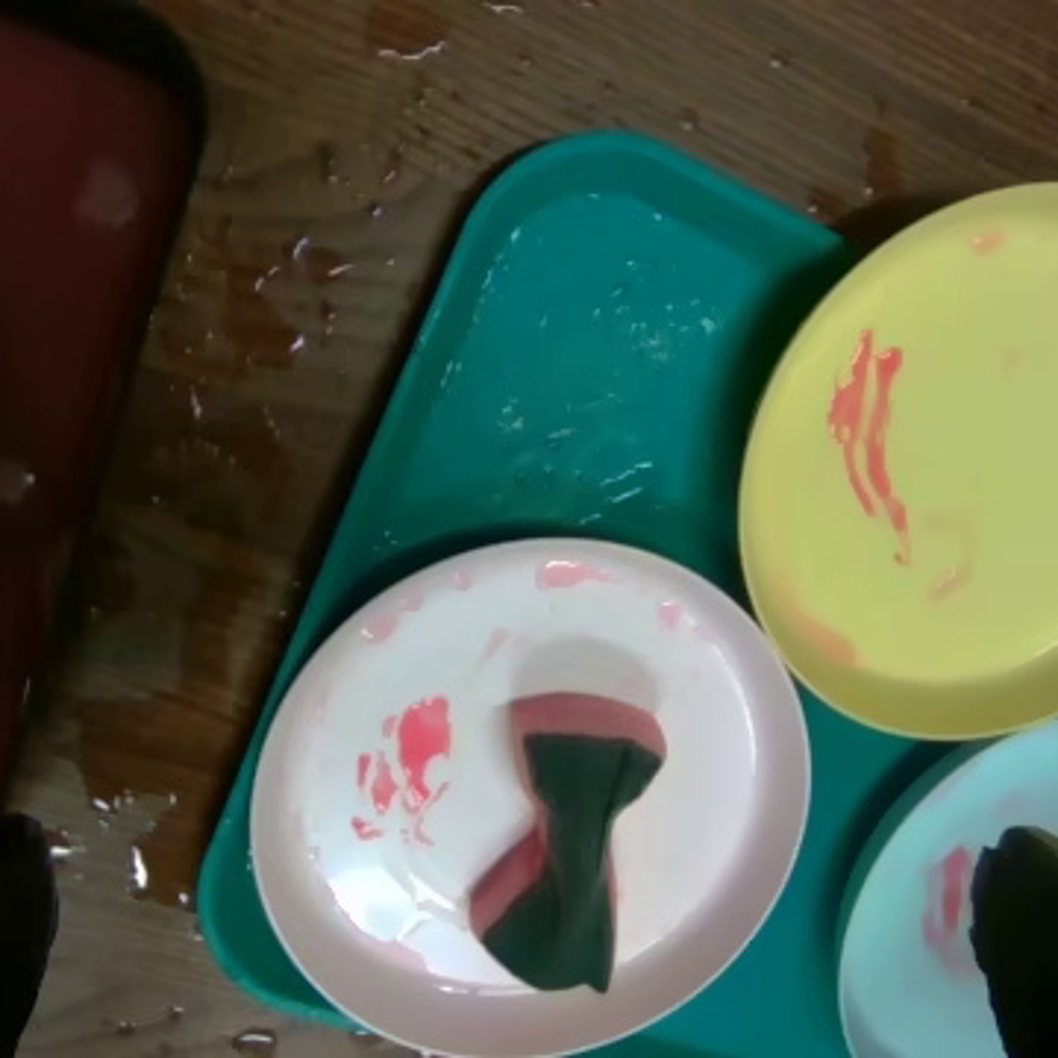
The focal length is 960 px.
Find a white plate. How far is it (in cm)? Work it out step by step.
Pixel: (524, 618)
Endpoints: (254, 796), (806, 796)
Apparent size = 806 - 254 = 552 px
Physical size ≈ 18.5 cm
Distance from the camera = focal length · physical size / apparent size = 960 · 18.5 / 552 = 32.2 cm
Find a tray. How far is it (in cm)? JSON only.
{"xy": [636, 280], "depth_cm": 30.0}
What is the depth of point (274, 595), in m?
0.303
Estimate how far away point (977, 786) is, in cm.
35.7
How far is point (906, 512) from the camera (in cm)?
32.5
